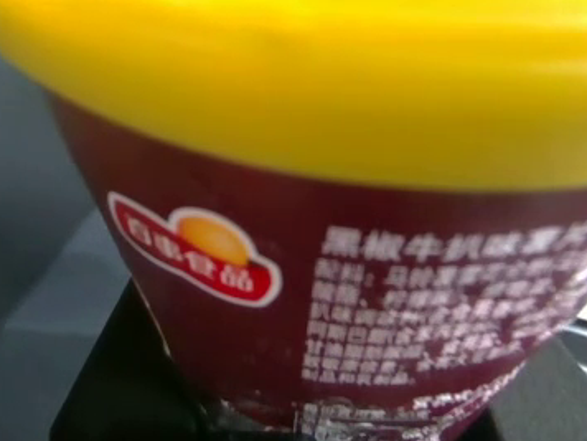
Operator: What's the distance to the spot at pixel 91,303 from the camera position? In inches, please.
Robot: 10.5 inches.
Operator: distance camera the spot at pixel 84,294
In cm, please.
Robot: 26.8 centimetres.
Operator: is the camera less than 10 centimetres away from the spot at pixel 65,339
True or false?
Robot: False.
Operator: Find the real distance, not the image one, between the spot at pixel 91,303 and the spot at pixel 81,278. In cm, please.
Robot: 1.5 centimetres.
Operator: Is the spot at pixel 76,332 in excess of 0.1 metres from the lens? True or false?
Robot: True.
